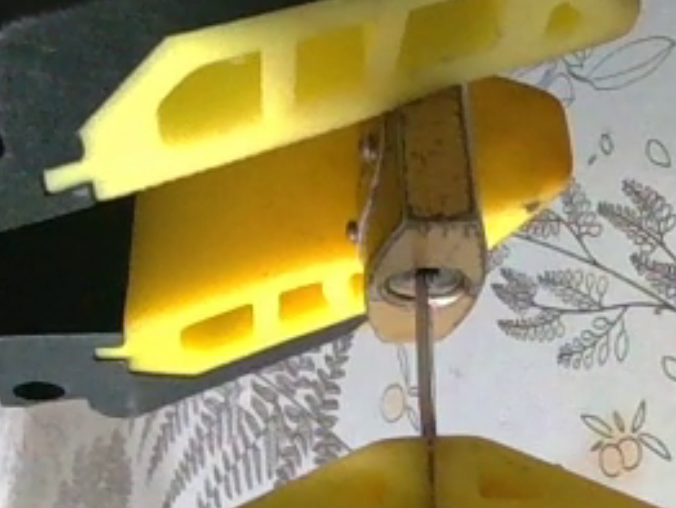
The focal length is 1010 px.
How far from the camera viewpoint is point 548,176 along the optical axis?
13.0 cm

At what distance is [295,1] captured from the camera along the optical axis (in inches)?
3.22

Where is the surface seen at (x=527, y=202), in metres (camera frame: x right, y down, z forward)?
(0.025, -0.007, 0.131)

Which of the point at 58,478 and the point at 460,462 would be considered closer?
the point at 460,462

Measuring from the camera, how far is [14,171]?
0.086 m

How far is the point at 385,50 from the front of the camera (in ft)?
0.309

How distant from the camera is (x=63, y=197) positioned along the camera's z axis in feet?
0.298

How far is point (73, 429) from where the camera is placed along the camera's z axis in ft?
1.263

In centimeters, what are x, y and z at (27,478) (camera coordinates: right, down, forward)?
(-12.0, 8.5, 41.6)

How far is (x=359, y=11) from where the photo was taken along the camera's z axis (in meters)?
0.086

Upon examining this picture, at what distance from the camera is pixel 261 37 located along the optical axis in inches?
3.29

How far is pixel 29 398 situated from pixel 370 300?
4.8cm

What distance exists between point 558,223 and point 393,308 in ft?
0.284

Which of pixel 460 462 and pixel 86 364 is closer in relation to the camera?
pixel 460 462

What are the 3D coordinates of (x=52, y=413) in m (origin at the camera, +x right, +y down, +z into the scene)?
(-0.109, 0.060, 0.410)

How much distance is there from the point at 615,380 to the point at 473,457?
0.087m

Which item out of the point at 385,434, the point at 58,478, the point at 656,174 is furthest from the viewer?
the point at 58,478

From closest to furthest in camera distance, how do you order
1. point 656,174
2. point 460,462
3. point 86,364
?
point 460,462 → point 86,364 → point 656,174

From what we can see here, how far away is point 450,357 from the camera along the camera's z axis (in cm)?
20.6

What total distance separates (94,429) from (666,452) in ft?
0.835

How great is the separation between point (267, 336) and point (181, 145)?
47 millimetres
